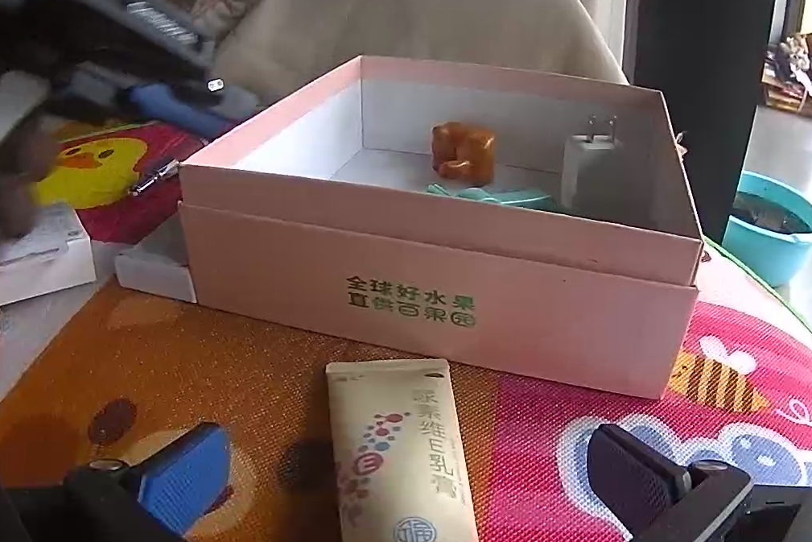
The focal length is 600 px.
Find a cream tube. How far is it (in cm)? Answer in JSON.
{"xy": [408, 527], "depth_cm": 15.2}
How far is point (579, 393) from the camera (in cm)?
21.7
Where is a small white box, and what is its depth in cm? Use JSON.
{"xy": [55, 258], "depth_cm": 25.4}
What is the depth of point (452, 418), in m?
0.196
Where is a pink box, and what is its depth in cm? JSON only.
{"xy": [310, 218], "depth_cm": 21.7}
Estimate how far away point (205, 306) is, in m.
0.261
